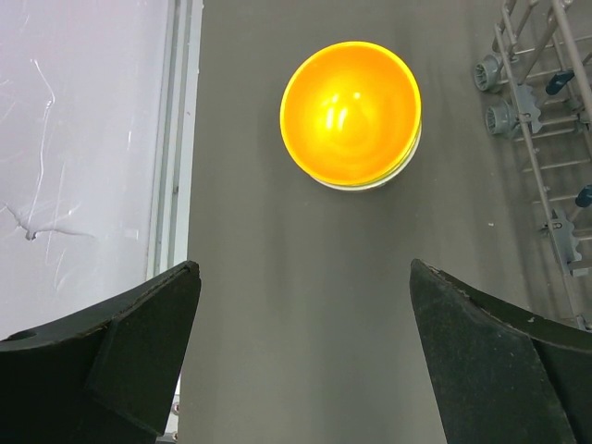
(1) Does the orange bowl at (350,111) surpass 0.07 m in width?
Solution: yes
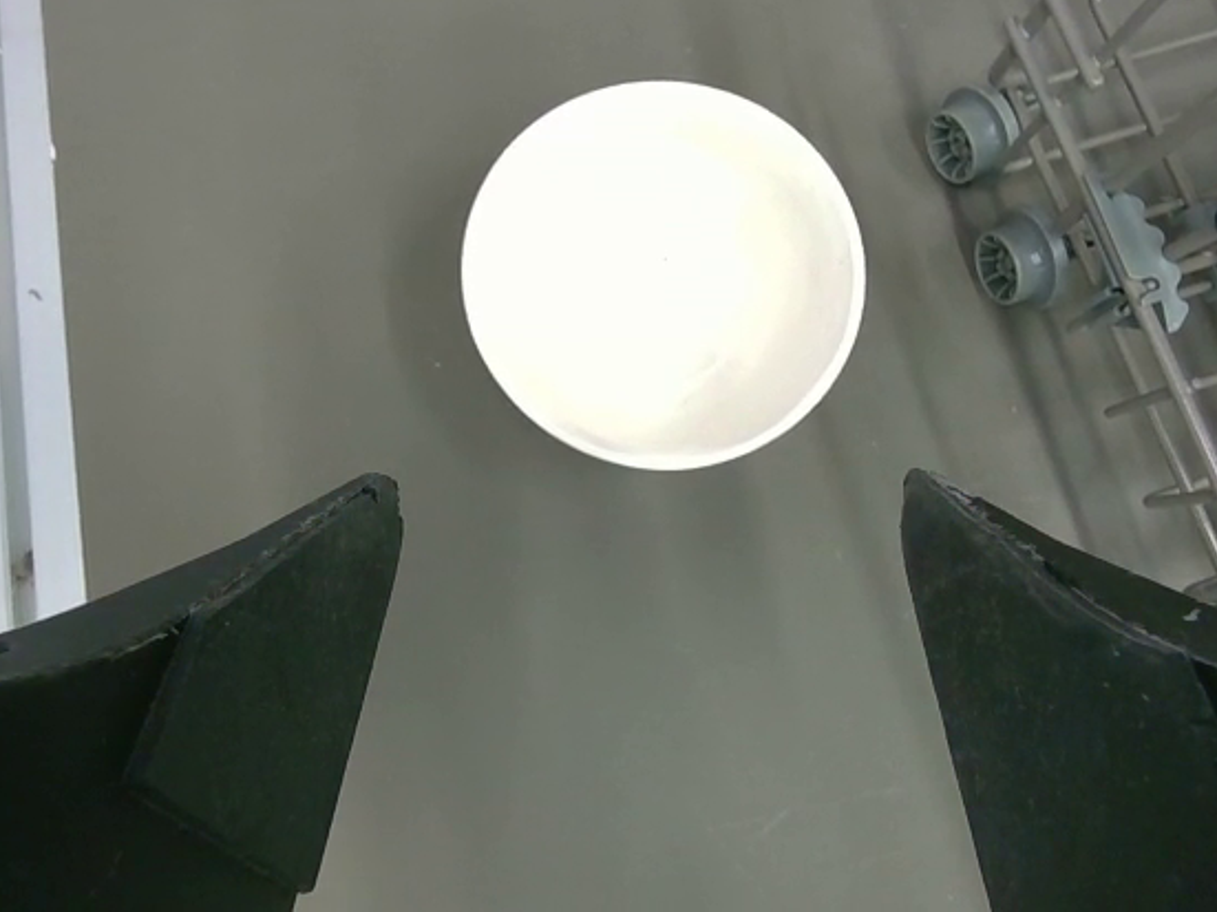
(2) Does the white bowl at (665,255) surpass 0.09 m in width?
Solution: yes
